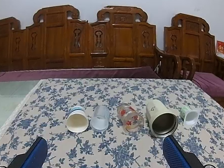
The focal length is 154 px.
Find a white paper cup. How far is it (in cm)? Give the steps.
Pixel: (77, 121)
Endpoints: (66, 119), (88, 119)
Apparent size = 88 - 66 = 22 px
True size ≈ 6.9 cm
Distance = focal length × true size / apparent size = 154 × 6.9 / 22 = 48.3 cm
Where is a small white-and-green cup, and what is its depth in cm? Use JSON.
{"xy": [189, 115], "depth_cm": 49.9}
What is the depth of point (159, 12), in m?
1.425
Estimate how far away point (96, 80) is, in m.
0.907
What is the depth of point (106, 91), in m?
0.771
